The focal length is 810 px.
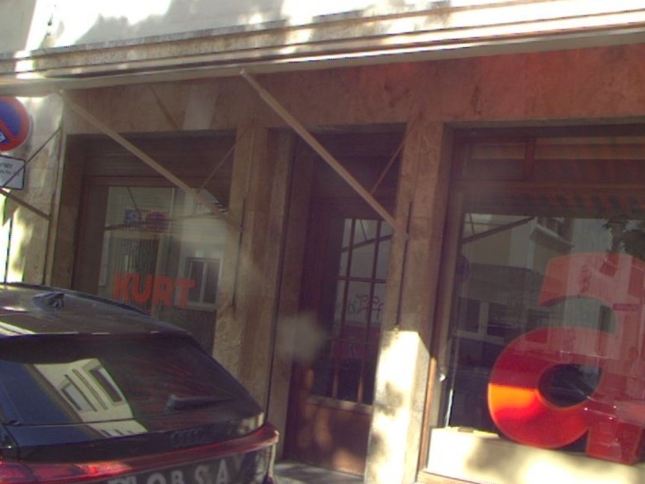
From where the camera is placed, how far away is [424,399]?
5956 millimetres

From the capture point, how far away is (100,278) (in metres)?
8.97

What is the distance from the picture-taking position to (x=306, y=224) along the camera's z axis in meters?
7.31

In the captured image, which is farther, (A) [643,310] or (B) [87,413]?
(A) [643,310]

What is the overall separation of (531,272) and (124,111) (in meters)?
5.81

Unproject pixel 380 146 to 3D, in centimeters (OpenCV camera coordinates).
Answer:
(48, -72, 666)

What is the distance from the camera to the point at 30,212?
329 inches

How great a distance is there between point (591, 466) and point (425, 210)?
212 centimetres

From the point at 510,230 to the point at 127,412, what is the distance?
350 inches

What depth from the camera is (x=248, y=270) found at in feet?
22.8

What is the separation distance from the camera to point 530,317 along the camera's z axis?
1096cm

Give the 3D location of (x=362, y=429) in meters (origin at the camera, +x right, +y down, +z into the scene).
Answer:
(0.34, 1.53, 6.81)

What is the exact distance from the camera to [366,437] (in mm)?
6741

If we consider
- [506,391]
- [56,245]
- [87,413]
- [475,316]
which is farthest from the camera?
[475,316]

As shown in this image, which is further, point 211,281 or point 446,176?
point 211,281

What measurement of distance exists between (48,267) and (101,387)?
5.73 metres

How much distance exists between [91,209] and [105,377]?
230 inches

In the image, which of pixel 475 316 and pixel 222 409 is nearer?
pixel 222 409

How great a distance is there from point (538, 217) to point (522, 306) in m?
1.19

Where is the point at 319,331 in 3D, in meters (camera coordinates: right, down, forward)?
(-0.02, 0.77, 7.23)

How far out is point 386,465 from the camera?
5.90 metres

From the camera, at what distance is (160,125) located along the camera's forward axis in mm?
7789

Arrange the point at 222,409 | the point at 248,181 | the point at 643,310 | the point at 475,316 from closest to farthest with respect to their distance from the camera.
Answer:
the point at 222,409, the point at 643,310, the point at 248,181, the point at 475,316
